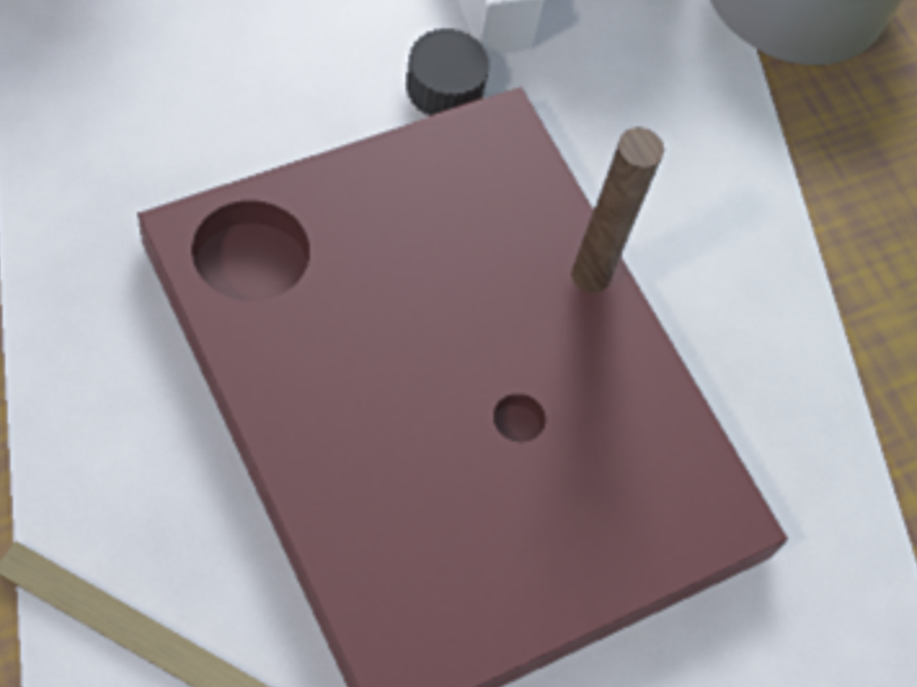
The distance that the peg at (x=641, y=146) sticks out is 6.8 centimeters.
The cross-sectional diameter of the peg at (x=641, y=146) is 1.3 centimeters.
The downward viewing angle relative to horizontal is 62 degrees.
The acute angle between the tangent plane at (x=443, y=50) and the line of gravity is 90 degrees.
